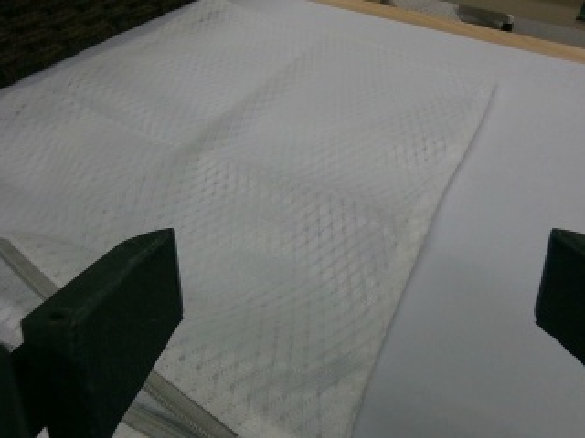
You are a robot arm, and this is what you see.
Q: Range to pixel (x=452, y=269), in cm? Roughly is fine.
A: 18 cm
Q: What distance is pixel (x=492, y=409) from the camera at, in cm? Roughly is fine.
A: 14 cm
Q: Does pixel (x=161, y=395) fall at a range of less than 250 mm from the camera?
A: yes
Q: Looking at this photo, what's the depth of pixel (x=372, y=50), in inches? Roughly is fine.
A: 13 in
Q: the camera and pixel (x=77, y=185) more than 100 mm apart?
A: yes
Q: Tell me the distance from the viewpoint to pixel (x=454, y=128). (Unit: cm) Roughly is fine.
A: 26 cm
